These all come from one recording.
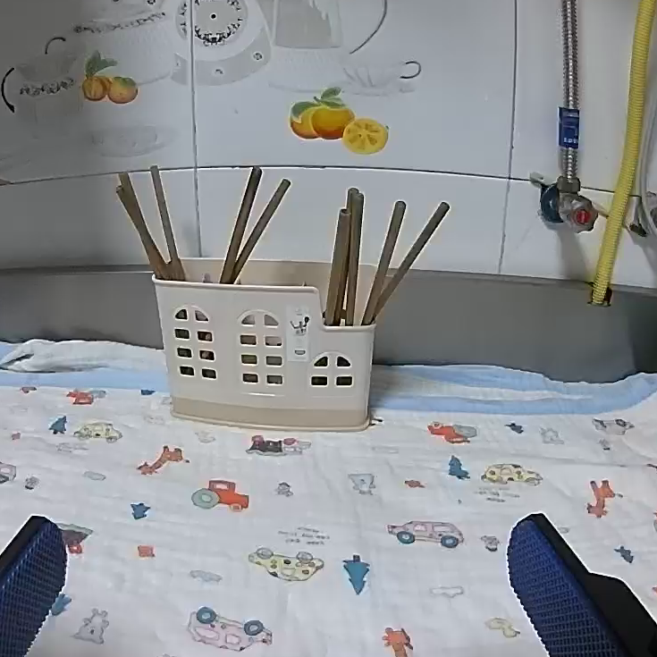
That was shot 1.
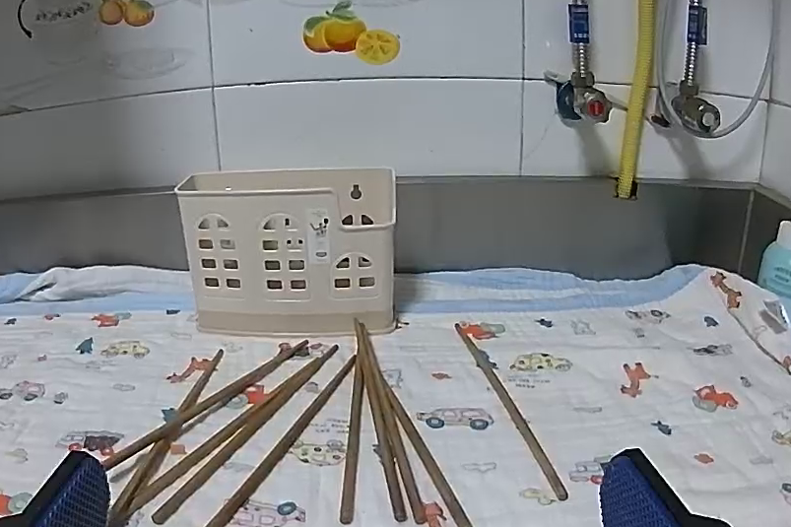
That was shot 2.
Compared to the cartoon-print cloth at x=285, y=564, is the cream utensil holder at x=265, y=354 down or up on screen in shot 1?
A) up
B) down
A) up
